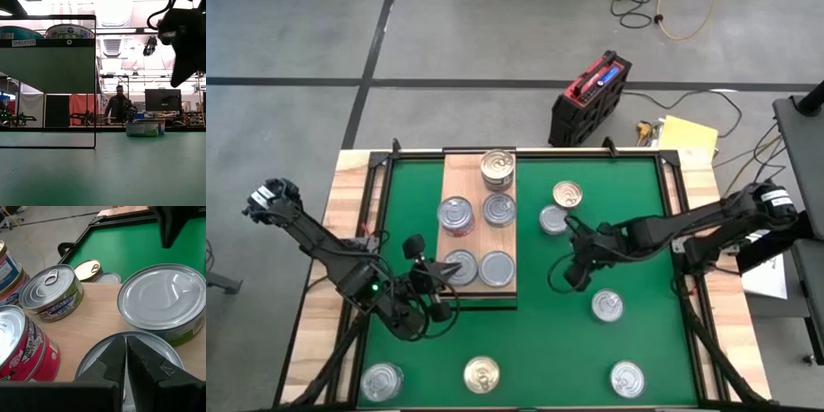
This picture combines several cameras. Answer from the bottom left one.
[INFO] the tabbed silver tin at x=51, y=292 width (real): 76 millimeters
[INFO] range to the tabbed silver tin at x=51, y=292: 245 millimeters
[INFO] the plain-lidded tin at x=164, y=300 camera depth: 168 millimeters
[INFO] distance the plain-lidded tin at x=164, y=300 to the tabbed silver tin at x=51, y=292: 149 millimeters
